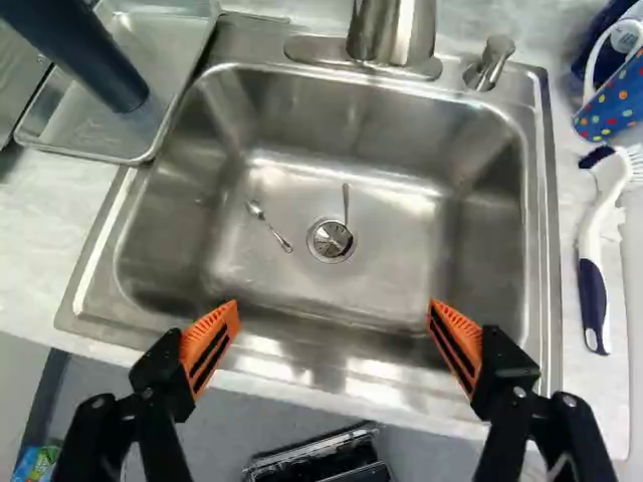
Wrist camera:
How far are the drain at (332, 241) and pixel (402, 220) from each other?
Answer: 142 millimeters.
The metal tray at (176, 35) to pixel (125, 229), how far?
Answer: 349 millimeters.
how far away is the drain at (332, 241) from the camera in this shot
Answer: 416 millimeters.
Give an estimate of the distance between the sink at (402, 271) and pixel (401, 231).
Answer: 79 millimeters.
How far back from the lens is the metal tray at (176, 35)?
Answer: 401 millimeters.
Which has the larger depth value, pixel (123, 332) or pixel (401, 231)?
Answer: Pixel (401, 231).
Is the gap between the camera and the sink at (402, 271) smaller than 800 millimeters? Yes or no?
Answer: Yes.
